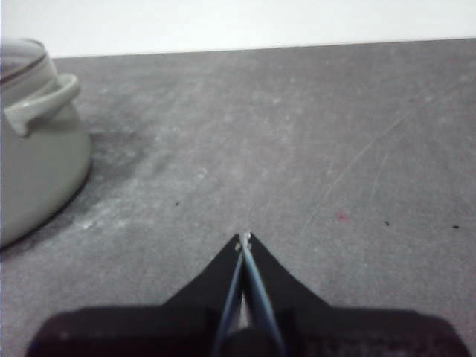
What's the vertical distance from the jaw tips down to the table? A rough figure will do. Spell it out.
eleven centimetres
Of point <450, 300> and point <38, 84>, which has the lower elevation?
point <450, 300>
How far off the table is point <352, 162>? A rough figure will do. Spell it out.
zero centimetres
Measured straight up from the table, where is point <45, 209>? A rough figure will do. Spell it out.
three centimetres
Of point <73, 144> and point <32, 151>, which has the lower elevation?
point <73, 144>
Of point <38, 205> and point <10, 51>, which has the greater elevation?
point <10, 51>
